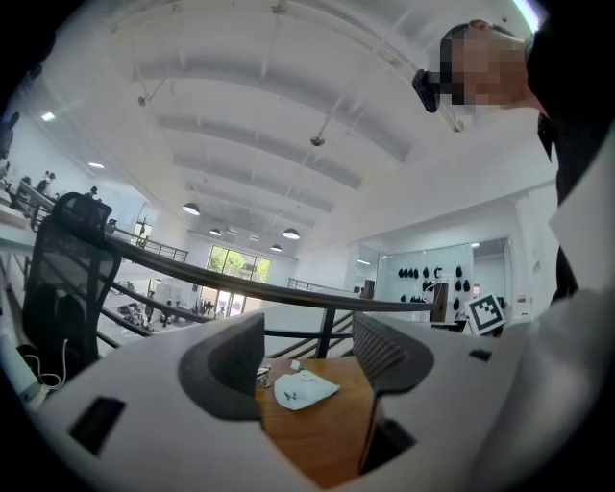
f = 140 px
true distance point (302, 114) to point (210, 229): 5.69 meters.
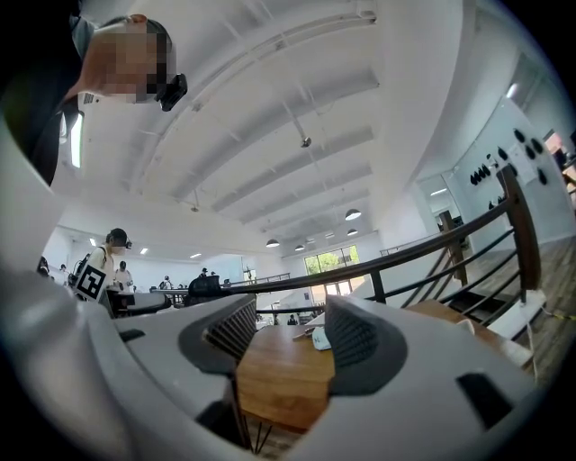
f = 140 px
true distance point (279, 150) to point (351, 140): 1.91 meters.
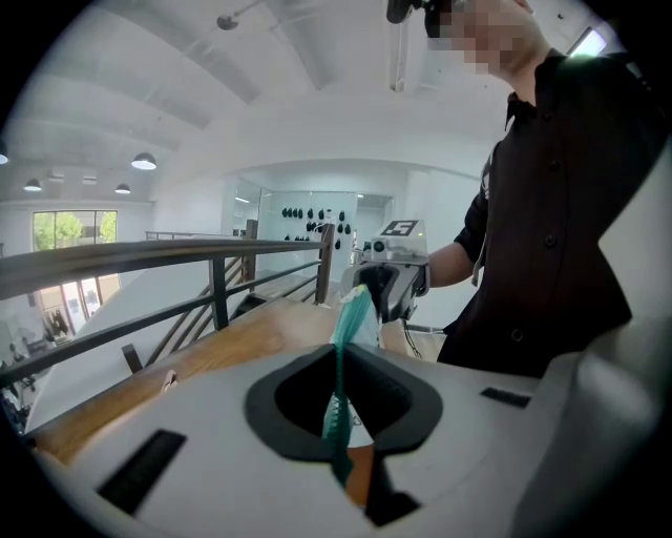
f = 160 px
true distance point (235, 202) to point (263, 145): 1.55 meters.
